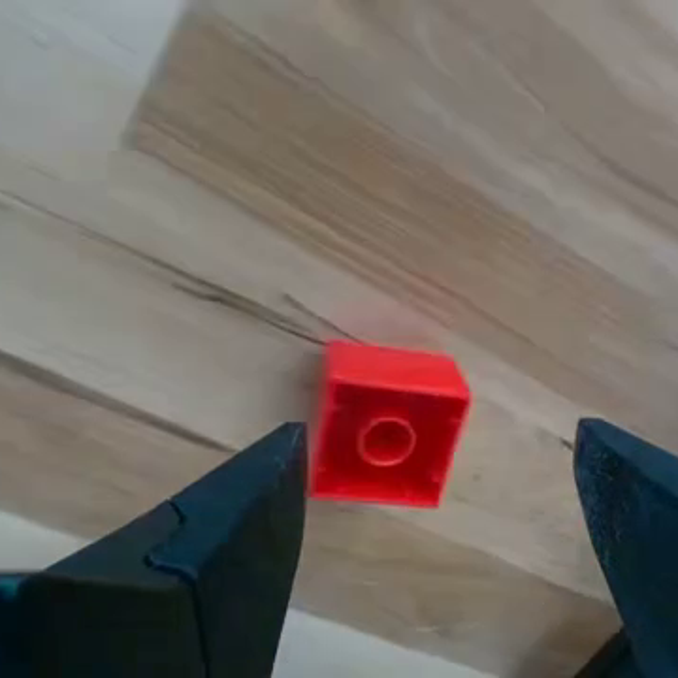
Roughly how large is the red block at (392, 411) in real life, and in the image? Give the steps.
True span ≈ 3.6 cm
Endpoints: (381, 502), (400, 350)
Span in the image = √((400 − 381)² + (502 − 350)²) = 153 px
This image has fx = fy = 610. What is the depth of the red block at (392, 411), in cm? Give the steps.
Depth = focal length × true span ÷ span in the image = 610 × 3.6 ÷ 153 = 14.4 cm
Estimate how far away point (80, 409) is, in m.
0.149
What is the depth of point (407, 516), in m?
0.178
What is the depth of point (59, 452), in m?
0.152
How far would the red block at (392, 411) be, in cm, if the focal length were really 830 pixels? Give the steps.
Depth = focal length × true span ÷ span in the image = 830 × 3.6 ÷ 153 = 19.5 cm
